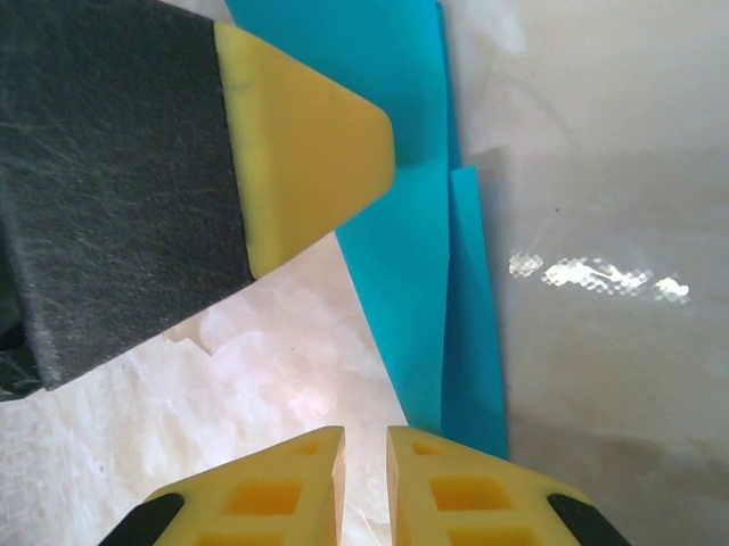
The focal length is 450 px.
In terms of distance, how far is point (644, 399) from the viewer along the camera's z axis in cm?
7.7

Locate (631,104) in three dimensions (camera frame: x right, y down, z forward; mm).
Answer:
(46, -30, 77)

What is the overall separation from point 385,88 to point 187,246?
0.243ft

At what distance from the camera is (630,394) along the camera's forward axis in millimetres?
79

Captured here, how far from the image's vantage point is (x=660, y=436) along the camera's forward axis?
7.6 cm

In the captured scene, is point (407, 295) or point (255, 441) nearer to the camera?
point (407, 295)

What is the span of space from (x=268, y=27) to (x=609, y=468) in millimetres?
139

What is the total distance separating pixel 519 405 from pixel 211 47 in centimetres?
8.3

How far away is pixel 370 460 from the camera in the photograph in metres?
0.117

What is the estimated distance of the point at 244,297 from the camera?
0.148 meters

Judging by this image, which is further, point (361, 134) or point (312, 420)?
point (312, 420)

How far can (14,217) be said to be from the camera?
1.79 inches

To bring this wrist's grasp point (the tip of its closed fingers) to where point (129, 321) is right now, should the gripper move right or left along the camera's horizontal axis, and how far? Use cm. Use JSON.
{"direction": "left", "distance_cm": 2.8}

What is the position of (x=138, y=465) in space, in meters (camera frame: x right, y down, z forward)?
(-0.105, 0.087, 0.206)

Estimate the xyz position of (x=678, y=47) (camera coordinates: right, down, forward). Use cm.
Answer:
(5.1, -3.8, 7.2)

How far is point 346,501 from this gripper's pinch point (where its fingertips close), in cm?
4.0

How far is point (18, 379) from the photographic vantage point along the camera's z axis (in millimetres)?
63

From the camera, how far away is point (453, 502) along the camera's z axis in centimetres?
7.1

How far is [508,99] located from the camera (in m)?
0.090

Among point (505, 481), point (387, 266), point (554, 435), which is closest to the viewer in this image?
point (505, 481)

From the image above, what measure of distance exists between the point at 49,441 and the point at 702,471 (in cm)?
34.2

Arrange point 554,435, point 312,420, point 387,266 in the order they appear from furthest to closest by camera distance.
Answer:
point 312,420 > point 387,266 > point 554,435

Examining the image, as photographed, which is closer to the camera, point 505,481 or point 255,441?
point 505,481

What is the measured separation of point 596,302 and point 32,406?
0.360m

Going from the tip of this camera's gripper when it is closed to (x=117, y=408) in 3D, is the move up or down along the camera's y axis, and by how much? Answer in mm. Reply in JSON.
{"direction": "down", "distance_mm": 29}

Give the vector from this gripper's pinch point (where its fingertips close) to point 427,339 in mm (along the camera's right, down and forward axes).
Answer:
(14, -21, 10)

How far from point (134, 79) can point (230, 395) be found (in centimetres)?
12.8
